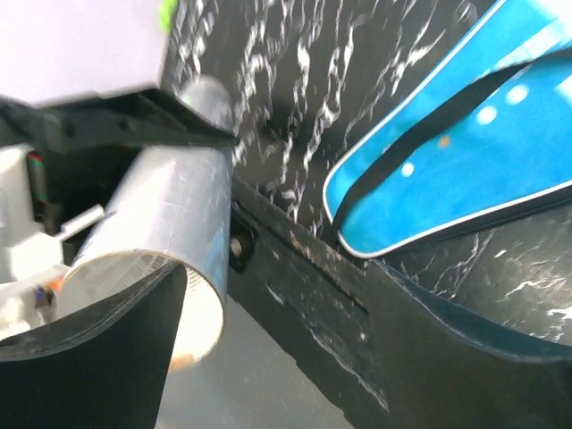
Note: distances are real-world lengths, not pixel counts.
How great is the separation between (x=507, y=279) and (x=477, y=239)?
0.127 ft

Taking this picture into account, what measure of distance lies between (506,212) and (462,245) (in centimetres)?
4.8

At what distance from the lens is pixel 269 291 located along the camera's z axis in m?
0.504

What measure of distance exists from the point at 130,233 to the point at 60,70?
0.618 m

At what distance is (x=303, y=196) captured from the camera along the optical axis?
0.458m

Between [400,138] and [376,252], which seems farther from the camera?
[376,252]

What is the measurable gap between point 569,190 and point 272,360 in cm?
38.1

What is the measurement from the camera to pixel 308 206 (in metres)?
0.453

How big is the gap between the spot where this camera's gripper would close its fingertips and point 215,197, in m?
0.077

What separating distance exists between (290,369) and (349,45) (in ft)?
1.264

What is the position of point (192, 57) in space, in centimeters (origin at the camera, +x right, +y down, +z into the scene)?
(-14.7, -24.7, 60.6)

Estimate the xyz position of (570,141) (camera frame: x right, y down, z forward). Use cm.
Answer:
(19.8, -5.1, 27.0)

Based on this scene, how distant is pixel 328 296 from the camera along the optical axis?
44.3cm

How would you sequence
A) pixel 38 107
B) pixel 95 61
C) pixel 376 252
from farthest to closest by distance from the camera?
pixel 95 61
pixel 376 252
pixel 38 107

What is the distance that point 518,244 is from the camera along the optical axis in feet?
1.000

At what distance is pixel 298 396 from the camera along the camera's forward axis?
473 millimetres

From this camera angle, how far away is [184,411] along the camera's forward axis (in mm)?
667

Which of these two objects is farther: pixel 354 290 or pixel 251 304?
pixel 251 304

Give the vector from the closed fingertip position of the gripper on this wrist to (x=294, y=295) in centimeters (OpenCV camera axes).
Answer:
(1.4, 7.8, 32.7)

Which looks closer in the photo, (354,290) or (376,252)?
(376,252)

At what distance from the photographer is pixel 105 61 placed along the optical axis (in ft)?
2.191

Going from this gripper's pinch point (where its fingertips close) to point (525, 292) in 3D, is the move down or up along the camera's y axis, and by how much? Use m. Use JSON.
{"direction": "down", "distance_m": 0.040}

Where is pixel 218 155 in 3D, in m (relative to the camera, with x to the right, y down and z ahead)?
(-0.046, -0.040, 0.263)

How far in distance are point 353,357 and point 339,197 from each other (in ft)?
0.575

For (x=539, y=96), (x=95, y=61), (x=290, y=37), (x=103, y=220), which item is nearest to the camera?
(x=103, y=220)

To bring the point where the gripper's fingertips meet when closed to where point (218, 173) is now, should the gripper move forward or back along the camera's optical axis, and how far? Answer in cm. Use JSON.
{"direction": "forward", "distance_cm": 9.1}

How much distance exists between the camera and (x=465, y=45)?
31.2 centimetres
